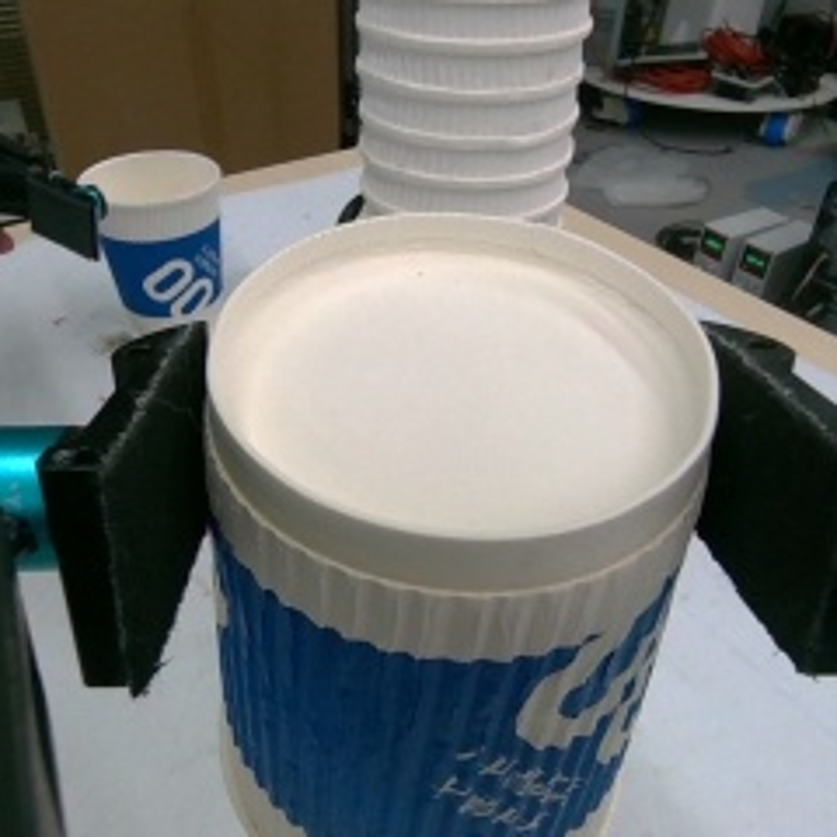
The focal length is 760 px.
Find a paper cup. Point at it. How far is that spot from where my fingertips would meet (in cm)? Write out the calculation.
Where the fingertips would meet: pixel (444, 461), depth: about 11.2 cm
Paper cup: pixel (462, 374), depth: about 9.3 cm
Forward = object depth - fingertip depth = 9.3 - 11.2 = -1.9 cm
Right of the fingertips: about 0.1 cm
Down from the fingertips: about -1.2 cm
Total distance = sqrt(forward^2 + right^2 + down^2) = sqrt((-1.9)^2 + 0.1^2 + (-1.2)^2) = 2.2 cm
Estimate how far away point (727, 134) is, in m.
2.694
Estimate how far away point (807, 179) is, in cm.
237.2
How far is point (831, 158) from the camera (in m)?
2.518
